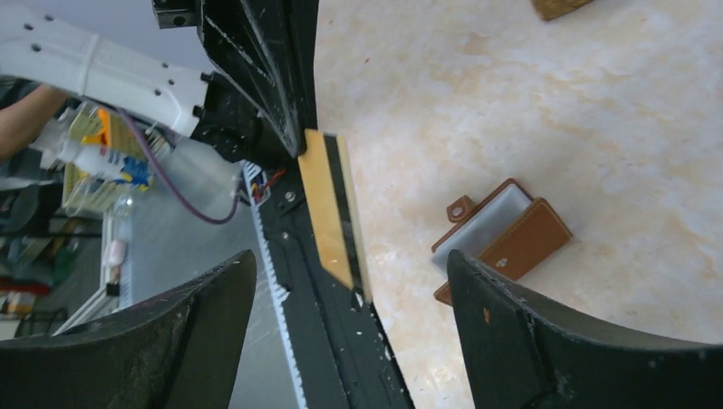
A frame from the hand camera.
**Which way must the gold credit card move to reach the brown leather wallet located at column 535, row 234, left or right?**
right

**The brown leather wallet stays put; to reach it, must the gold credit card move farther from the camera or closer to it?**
farther

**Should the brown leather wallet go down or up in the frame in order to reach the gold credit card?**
up

